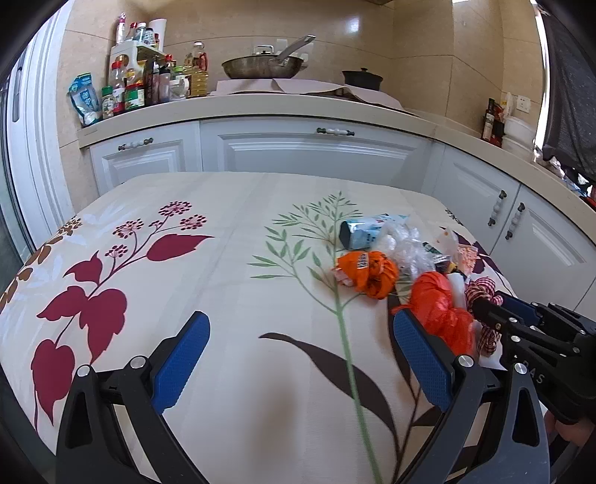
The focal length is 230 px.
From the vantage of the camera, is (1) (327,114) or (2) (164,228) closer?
(2) (164,228)

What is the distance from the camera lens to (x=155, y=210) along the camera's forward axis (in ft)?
1.026

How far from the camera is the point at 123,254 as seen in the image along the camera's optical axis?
221 mm

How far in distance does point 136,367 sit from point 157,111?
2.128 feet

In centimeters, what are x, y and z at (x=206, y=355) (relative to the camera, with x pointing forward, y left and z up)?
(14.2, 6.9, -7.7)

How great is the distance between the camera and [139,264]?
211 millimetres

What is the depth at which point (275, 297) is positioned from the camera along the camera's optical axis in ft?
0.639

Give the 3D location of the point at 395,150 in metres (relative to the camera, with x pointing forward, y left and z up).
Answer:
(0.693, -0.329, 0.346)

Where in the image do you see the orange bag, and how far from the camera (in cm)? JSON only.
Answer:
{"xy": [443, 309], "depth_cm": 14.2}

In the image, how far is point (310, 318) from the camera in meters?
0.180

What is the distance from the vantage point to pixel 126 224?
27.4 cm

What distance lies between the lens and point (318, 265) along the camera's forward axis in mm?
235

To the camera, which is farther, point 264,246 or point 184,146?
point 184,146

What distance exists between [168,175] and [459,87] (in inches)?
44.76

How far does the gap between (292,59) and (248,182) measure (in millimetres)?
581

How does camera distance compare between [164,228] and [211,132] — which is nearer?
[164,228]

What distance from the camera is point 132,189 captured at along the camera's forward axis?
388 mm

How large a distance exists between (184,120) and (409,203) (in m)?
0.590
